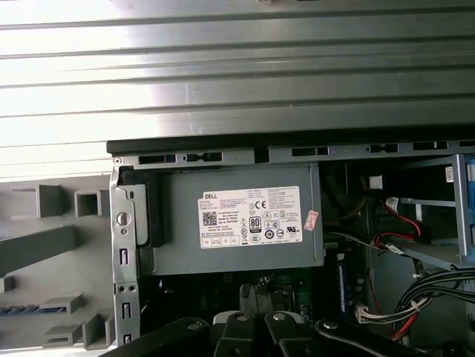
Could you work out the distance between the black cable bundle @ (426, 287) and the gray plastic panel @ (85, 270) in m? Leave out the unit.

0.396

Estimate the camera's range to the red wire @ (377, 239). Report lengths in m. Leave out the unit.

0.339

